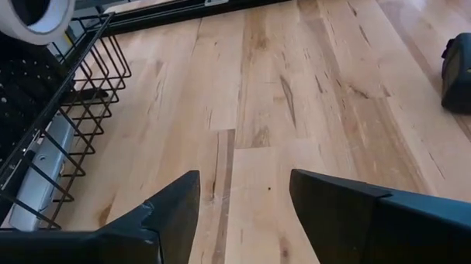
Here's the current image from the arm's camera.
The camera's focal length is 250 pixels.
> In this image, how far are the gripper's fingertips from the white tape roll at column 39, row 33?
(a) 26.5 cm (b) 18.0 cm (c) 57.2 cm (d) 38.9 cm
(a) 26.5 cm
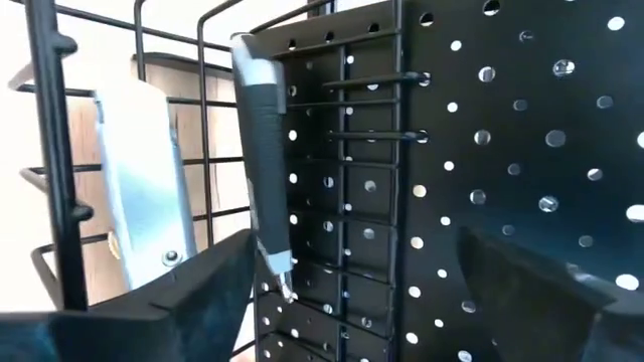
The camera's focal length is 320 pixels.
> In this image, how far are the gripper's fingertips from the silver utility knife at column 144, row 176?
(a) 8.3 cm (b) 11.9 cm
(a) 8.3 cm
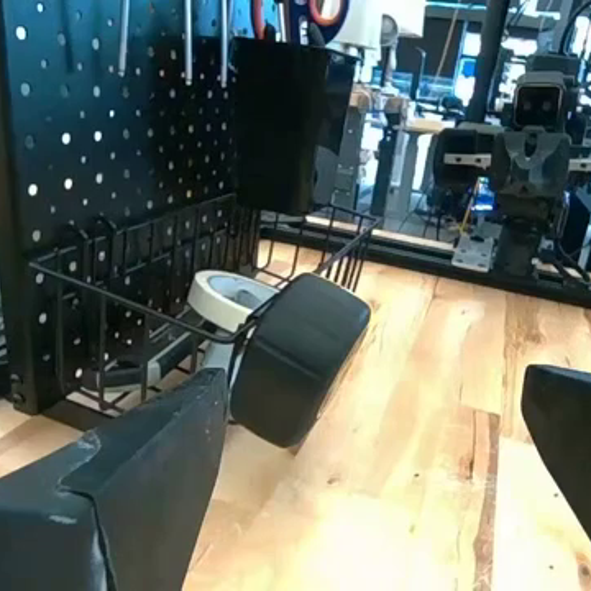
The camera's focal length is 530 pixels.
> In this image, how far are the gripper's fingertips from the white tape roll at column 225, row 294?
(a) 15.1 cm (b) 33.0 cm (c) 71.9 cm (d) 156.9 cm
(b) 33.0 cm
